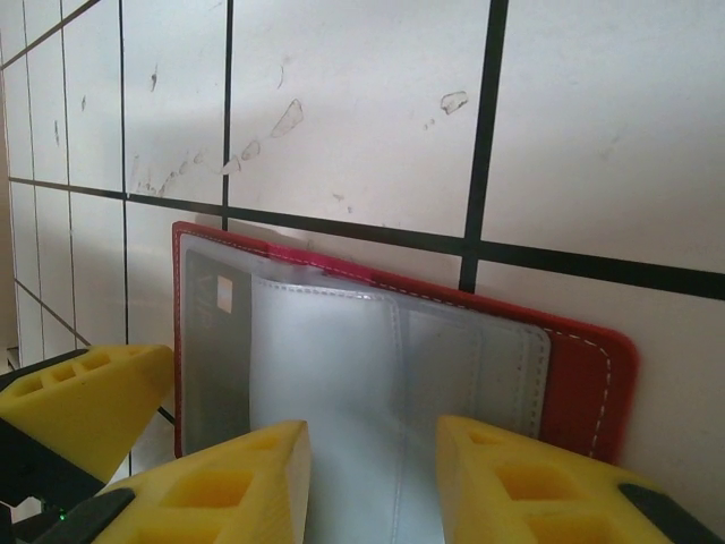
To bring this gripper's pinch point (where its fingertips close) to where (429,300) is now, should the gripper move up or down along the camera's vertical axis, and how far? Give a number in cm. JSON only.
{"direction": "up", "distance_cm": 2.9}

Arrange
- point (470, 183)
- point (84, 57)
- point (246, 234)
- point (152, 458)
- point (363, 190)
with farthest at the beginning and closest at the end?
point (84, 57), point (152, 458), point (246, 234), point (363, 190), point (470, 183)

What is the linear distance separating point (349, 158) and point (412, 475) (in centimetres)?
7.8

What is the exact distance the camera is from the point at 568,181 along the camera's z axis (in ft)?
0.26

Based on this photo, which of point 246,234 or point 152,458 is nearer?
point 246,234

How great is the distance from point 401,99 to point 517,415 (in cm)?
7.3

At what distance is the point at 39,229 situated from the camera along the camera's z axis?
1.192ft

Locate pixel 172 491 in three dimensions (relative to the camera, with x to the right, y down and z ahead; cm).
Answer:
(-2.8, 3.1, 6.5)

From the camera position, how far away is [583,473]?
0.216 feet

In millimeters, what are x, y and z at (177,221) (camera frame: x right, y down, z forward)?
(-77, -23, 185)

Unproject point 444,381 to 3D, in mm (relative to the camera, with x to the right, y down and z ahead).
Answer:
(17, 22, 92)

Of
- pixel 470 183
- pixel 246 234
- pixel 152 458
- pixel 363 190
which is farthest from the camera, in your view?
pixel 152 458

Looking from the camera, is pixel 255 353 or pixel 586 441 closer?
pixel 586 441

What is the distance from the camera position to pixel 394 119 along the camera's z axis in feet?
0.34

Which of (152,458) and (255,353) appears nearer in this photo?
(255,353)

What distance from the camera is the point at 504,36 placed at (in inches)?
3.36

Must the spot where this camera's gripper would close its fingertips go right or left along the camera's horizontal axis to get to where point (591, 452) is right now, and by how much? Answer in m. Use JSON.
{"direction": "right", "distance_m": 0.039}

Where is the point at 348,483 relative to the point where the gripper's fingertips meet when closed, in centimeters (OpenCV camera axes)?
(-0.6, 1.7, 1.8)

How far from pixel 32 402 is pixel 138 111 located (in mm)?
132

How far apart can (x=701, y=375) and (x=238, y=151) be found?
13.8 centimetres

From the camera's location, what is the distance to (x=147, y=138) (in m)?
0.20

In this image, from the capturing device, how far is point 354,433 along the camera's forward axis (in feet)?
0.35

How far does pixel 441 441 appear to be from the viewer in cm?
8.7

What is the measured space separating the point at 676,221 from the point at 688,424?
0.03 m

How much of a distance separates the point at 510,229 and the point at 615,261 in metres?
0.02

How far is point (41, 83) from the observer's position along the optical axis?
0.32m

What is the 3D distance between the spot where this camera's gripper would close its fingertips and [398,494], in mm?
20
